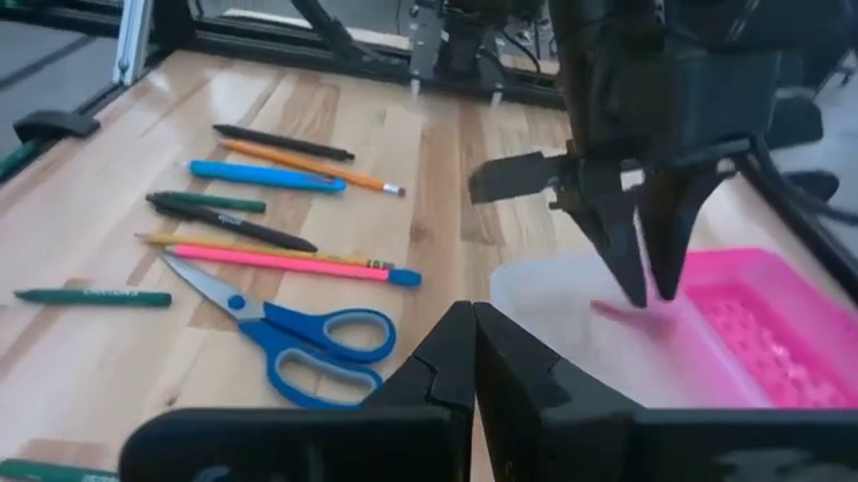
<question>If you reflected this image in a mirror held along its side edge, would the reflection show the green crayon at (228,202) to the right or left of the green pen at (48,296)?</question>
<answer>left</answer>
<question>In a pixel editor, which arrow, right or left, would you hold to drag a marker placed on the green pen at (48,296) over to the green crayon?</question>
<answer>right</answer>
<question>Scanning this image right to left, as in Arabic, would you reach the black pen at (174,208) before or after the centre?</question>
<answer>after</answer>
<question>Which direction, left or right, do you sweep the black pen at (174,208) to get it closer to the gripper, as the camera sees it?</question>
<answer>right</answer>
